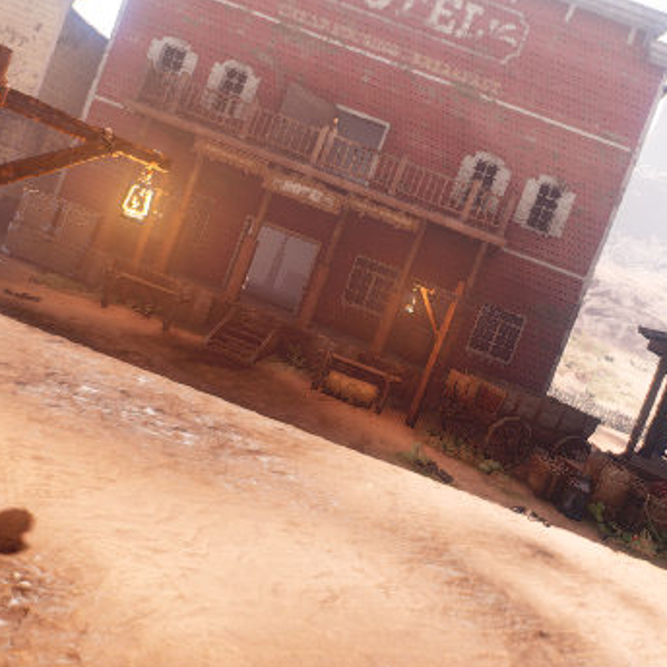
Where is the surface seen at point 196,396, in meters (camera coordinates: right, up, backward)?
(-2.09, -0.98, -10.19)

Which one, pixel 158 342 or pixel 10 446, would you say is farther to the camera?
pixel 158 342

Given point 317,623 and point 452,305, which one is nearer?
point 317,623

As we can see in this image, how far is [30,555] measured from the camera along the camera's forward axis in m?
4.66

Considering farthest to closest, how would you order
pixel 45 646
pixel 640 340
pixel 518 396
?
pixel 640 340, pixel 518 396, pixel 45 646

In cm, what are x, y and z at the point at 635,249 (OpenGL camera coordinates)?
(3573, 1001, -6913)

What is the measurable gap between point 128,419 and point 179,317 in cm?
867

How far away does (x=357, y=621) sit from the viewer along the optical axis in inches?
202

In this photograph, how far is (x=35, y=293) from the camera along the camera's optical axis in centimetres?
1372

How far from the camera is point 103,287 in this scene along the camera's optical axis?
656 inches

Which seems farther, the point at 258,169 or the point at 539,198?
the point at 539,198

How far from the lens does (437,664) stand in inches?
192

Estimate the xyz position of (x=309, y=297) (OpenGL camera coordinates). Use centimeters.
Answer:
(-53, 94, -1607)

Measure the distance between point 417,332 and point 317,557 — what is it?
456 inches

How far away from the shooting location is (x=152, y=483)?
254 inches

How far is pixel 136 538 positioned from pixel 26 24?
1973cm

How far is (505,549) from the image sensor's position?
7.93 meters

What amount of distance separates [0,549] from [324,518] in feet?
10.8

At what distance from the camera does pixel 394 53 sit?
18206 millimetres

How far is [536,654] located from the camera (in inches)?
217

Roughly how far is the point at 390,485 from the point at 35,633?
570 centimetres

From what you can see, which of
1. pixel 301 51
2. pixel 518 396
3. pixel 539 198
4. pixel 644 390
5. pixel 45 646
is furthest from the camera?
pixel 644 390

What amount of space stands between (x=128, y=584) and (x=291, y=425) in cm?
574
